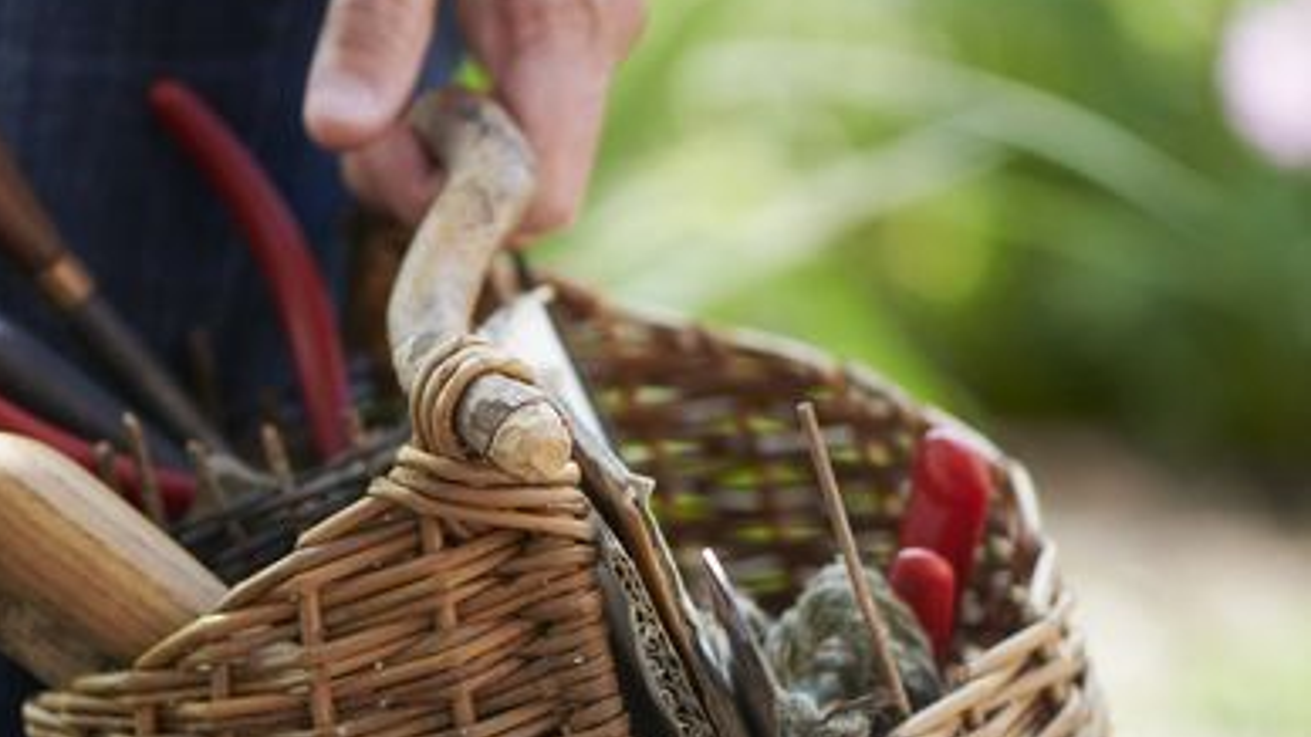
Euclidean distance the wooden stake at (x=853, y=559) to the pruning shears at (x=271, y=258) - 0.30 m
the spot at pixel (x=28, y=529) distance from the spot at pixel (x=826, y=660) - 0.26 m
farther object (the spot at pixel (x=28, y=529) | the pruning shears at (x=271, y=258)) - The pruning shears at (x=271, y=258)
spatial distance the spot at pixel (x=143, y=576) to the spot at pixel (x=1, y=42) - 0.27 m
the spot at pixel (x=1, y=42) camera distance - 1.60 m
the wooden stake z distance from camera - 1.43 m
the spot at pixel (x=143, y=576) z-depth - 1.41 m
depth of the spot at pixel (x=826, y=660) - 1.49 m
